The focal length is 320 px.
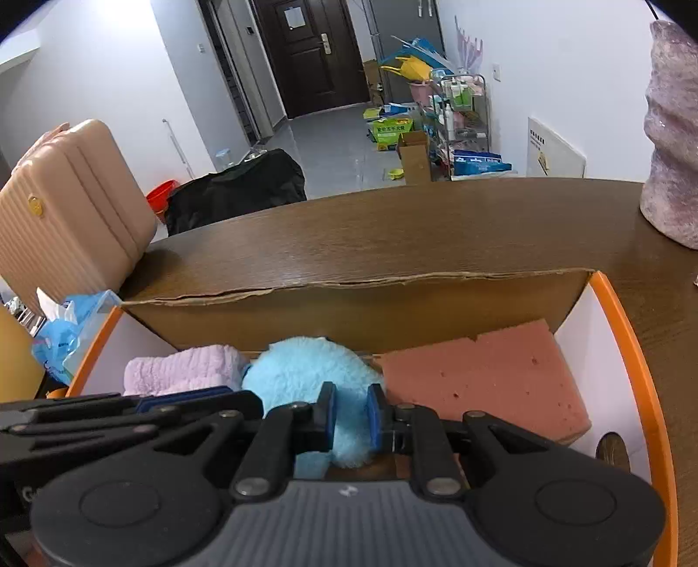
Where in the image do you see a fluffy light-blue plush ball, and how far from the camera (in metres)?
(302, 370), 0.152 metres

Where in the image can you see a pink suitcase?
[66, 205]

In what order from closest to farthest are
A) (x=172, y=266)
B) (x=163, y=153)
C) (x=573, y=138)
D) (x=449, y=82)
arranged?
(x=172, y=266) → (x=573, y=138) → (x=449, y=82) → (x=163, y=153)

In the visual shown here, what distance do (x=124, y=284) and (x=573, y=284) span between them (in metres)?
0.498

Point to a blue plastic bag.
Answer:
(60, 332)

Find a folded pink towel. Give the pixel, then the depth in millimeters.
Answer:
[183, 364], 187 millimeters

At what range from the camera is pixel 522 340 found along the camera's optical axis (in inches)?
6.24

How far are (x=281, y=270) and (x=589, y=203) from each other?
0.346 m

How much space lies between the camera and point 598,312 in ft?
0.416

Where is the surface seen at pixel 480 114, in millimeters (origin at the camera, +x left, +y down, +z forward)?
(-691, -1069, 1394)

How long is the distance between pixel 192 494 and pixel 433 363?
5.36 inches

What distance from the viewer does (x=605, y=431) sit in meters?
0.109

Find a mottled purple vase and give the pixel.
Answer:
(672, 144)

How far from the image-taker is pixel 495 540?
38mm

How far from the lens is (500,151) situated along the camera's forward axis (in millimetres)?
1381

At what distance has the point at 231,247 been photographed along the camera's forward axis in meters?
0.357

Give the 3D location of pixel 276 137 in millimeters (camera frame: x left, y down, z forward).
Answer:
(873, -2082, 3337)

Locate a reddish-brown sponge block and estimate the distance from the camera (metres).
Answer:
(480,380), 0.152 metres

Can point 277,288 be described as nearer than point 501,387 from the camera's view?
No

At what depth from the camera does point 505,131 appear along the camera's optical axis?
122.8 centimetres

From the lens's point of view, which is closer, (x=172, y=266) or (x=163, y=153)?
(x=172, y=266)

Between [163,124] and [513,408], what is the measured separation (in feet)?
9.292

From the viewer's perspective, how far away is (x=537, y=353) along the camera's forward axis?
0.152 meters
